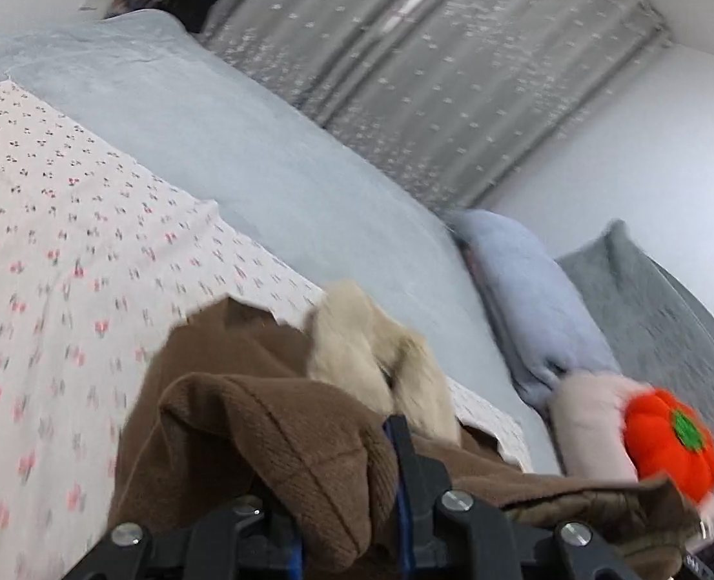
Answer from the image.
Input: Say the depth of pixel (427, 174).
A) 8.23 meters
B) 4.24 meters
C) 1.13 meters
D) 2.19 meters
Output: D
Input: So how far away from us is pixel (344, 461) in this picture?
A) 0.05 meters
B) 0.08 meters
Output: B
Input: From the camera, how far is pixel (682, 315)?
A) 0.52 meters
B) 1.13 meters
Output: B
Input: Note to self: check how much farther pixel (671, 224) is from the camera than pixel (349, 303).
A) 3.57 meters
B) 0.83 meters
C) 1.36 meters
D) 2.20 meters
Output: B
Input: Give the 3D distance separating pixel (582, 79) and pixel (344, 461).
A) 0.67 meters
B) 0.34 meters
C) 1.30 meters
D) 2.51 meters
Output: D
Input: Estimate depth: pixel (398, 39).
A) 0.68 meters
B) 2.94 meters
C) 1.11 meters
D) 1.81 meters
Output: D
